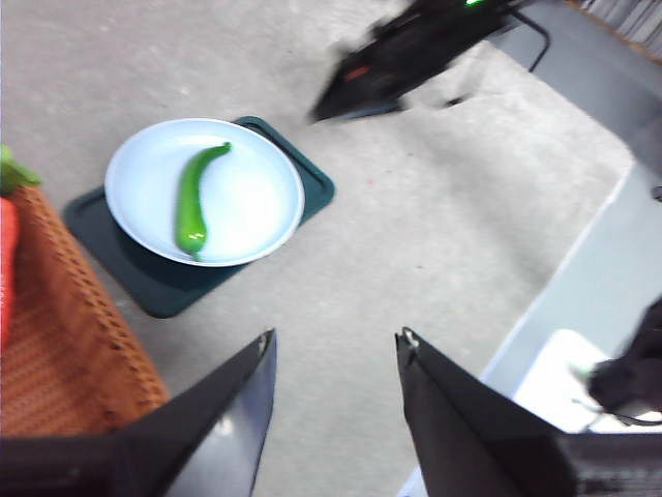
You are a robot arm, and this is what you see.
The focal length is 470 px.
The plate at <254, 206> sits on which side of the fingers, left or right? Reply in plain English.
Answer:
To grasp the plate at <254, 206>, the jaws have to slide left.
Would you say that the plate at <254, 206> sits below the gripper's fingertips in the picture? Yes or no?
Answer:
No.
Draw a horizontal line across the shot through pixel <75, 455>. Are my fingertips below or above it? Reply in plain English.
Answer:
The fingertips appear above pixel <75, 455> in the shot.
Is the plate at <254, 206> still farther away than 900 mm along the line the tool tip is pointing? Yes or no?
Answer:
No
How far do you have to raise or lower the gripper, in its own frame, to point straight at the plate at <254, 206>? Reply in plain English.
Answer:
The gripper's vertical error to the plate at <254, 206>, expressed in its own frame, is 71 mm down.
